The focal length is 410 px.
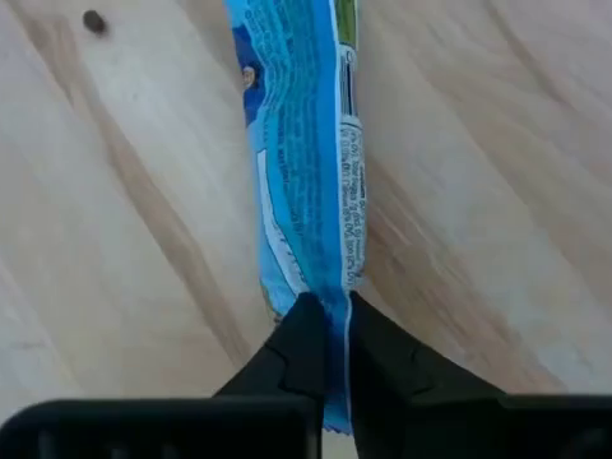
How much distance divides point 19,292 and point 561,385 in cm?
16.1

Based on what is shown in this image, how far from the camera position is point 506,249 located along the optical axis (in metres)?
0.115

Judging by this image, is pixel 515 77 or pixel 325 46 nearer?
pixel 325 46

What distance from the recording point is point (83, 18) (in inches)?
4.99

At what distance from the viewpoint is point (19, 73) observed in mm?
128

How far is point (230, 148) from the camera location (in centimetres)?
12.2

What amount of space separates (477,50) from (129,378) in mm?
139

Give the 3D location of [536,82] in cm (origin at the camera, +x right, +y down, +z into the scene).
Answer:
(6.3, -4.0, 11.6)

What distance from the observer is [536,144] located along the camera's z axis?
0.377ft

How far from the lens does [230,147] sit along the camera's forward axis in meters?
0.122

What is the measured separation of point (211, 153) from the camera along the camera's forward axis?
122 mm

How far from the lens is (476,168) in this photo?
0.116 m

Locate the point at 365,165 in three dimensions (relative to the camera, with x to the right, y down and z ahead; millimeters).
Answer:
(17, -18, 118)

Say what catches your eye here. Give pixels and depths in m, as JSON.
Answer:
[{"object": "shiny blue wrapped granola bar", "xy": [307, 167], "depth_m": 0.095}]

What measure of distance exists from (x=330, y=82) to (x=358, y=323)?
53 mm
